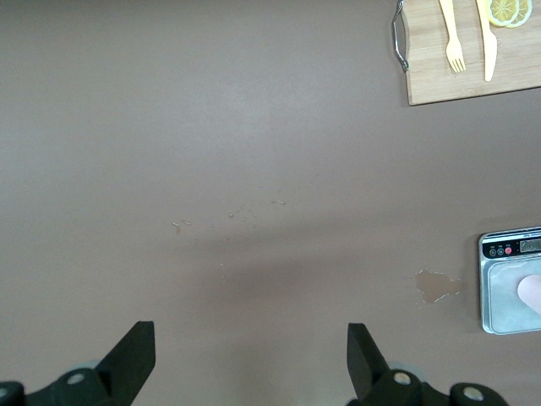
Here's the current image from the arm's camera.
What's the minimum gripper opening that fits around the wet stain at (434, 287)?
0.058 m.
